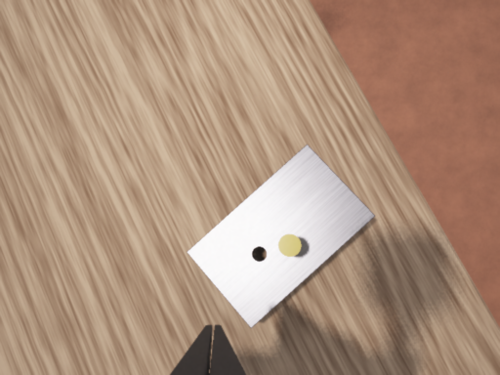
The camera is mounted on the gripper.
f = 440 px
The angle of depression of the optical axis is 80 degrees.
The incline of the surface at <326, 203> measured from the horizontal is 0 degrees.
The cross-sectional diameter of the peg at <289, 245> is 0.5 inches.
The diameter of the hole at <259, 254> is 0.4 inches.
